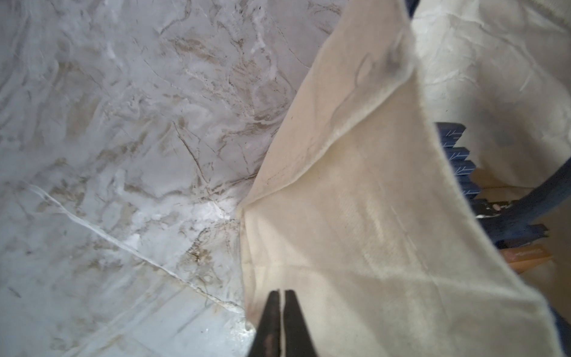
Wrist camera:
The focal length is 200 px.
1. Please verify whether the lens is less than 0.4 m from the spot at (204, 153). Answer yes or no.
Yes.
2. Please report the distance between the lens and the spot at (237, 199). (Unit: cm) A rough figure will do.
27 cm.
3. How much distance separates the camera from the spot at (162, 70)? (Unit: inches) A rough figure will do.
11 in.
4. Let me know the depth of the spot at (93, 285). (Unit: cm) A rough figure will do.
24 cm.
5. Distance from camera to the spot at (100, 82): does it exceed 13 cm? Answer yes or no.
Yes.
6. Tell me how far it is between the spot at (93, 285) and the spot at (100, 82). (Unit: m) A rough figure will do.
0.24 m.
